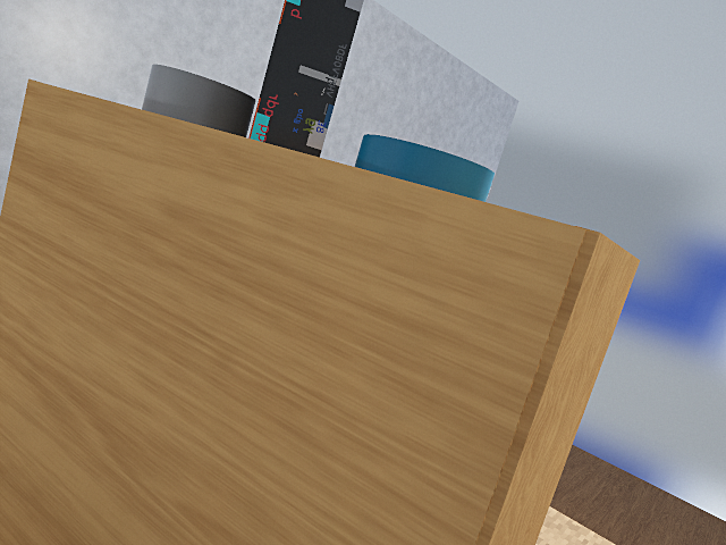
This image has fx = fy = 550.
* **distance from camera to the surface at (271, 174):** 13.7 in.
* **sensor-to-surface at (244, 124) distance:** 21.6 in.
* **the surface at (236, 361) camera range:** 14.1 in.
